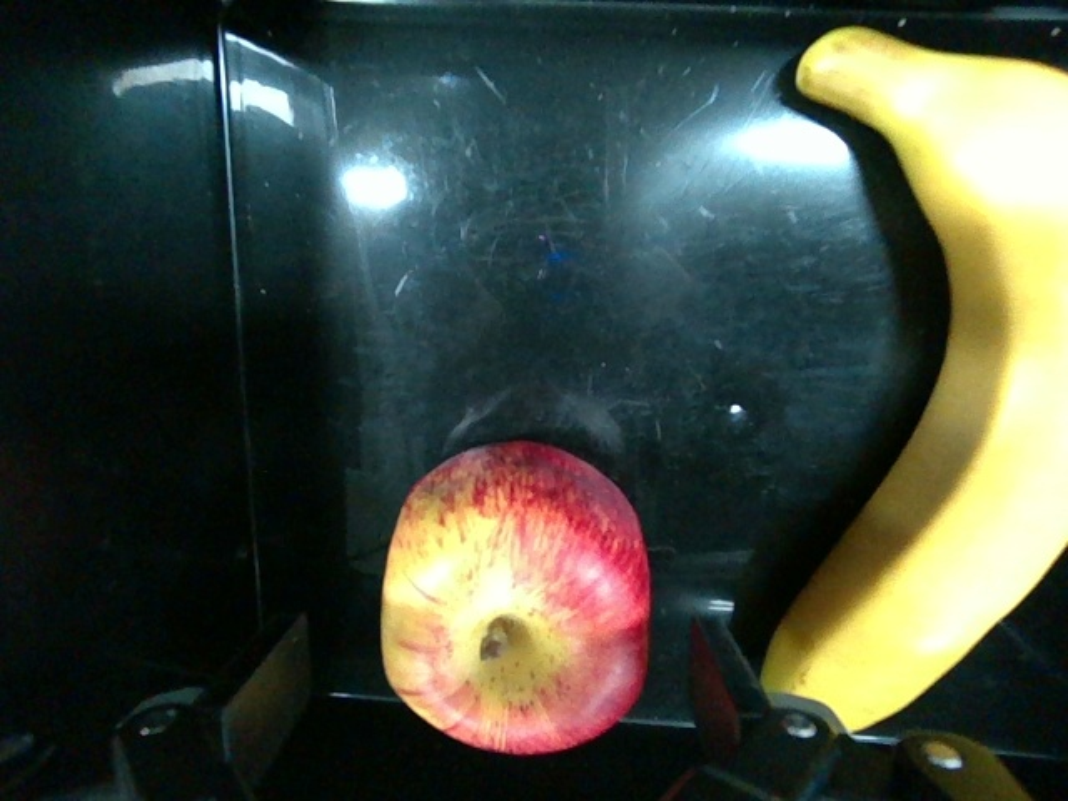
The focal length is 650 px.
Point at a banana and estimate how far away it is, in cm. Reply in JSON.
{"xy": [962, 526], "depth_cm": 15.8}
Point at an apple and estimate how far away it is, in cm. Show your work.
Location: (518, 579)
Opposite edges: (382, 591), (649, 603)
Size in pixels = √((649 - 382)² + (603 - 591)²) = 267 px
Real size ≈ 6.0 cm
Depth = focal length × real size / size in pixels = 650 × 6.0 / 267 = 14.6 cm
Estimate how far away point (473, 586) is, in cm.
13.8
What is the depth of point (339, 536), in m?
0.211
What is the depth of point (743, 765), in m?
0.092
